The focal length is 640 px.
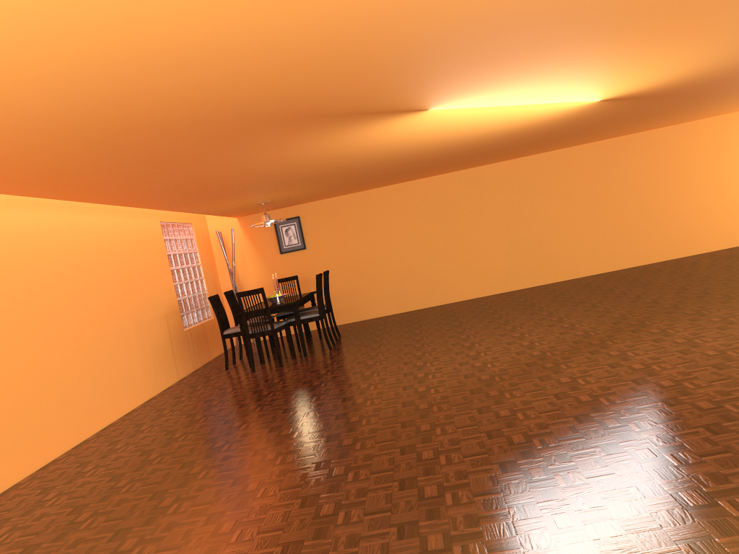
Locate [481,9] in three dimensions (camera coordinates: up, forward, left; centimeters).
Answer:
(91, 218, -38)

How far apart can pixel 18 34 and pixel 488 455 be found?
7.55 feet

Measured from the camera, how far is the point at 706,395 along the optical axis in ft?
9.77

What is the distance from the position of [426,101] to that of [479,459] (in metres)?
1.93

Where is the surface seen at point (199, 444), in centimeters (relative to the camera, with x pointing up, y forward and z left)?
(-104, 397, 105)

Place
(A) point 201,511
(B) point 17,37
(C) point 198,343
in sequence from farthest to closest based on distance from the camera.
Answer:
(C) point 198,343
(A) point 201,511
(B) point 17,37

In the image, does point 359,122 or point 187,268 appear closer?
point 359,122

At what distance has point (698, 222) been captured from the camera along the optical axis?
836cm

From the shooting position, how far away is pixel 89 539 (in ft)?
9.07

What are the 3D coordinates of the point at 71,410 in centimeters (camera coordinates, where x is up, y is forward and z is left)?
(-98, 469, 218)

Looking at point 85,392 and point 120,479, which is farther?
point 85,392

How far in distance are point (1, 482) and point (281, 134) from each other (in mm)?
2656

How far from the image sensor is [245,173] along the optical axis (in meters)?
4.82

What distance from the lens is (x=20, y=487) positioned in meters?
3.84

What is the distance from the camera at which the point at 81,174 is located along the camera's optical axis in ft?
11.8

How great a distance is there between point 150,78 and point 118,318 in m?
3.94

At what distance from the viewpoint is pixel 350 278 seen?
8691mm

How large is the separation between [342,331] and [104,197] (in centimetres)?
397

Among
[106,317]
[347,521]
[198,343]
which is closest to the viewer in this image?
[347,521]

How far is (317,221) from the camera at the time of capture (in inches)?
341

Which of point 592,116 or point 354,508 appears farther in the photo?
point 592,116

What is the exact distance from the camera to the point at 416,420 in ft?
11.6

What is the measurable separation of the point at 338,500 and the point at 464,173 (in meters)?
6.46
